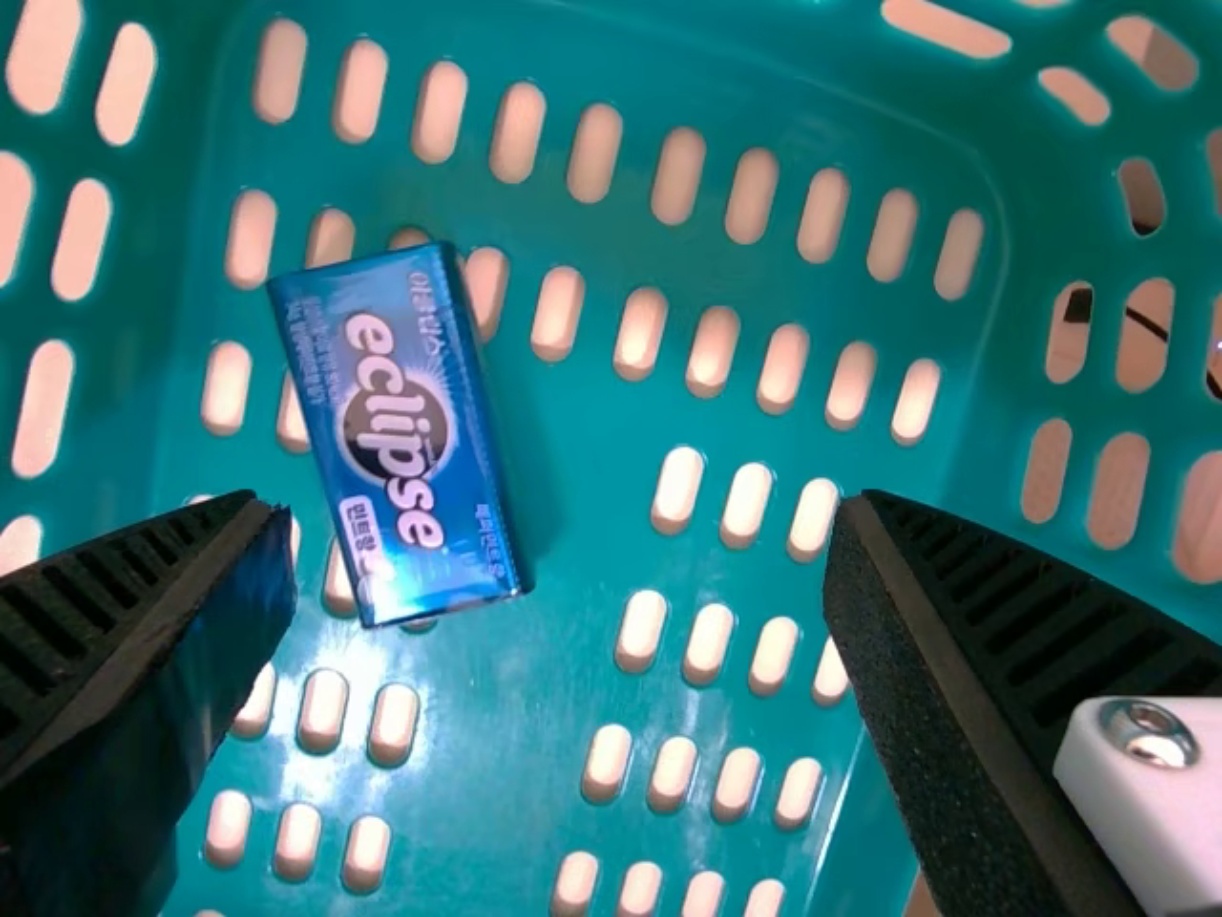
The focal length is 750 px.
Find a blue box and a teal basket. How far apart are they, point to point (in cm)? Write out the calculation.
Blue box: at (375, 329), depth ≈ 16.0 cm
Teal basket: at (804, 256), depth ≈ 17.9 cm
Gap across the image ≈ 9.9 cm
Depth gap = 17.9 - 16.0 = 1.9 cm
Straight-line distance = sqrt(gap across the image^2 + depth gap^2) = sqrt(9.9^2 + 1.9^2) = 10.1 cm
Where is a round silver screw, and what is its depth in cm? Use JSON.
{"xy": [1138, 726], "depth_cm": 6.1}
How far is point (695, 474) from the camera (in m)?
0.18
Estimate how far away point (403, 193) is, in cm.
16.7
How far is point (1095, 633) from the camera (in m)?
0.08
